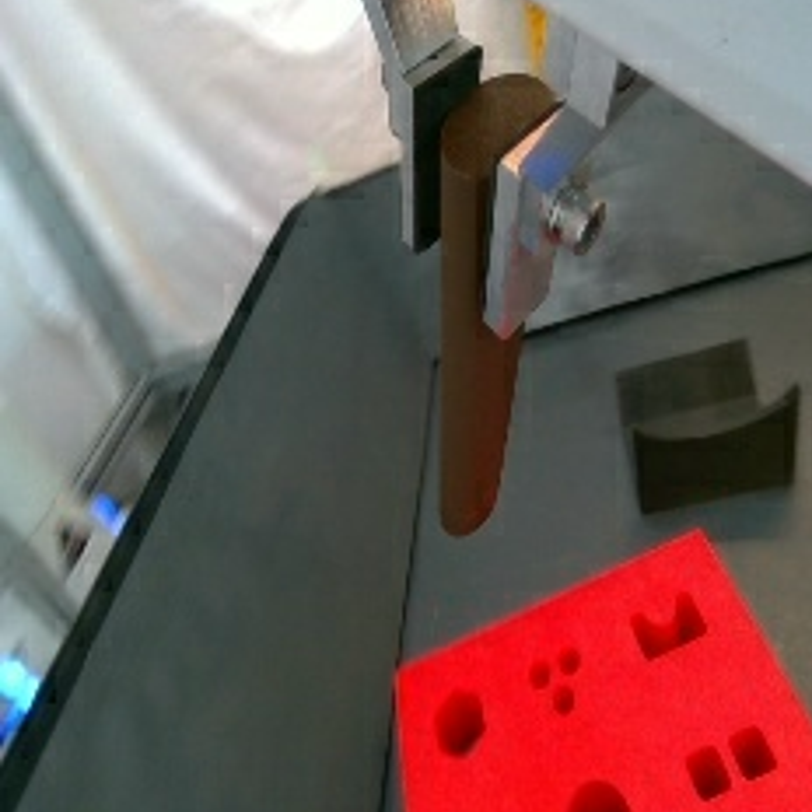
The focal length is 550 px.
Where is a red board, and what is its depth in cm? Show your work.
Pixel: (649, 687)
Edge pixels: (400, 673), (782, 673)
Apparent span = 782 - 400 = 382 px
True span ≈ 23.8 cm
Depth = focal length × true span / apparent span = 550 × 23.8 / 382 = 34.3 cm
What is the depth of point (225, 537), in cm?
41.8
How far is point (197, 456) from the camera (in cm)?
44.1
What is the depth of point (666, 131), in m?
0.634
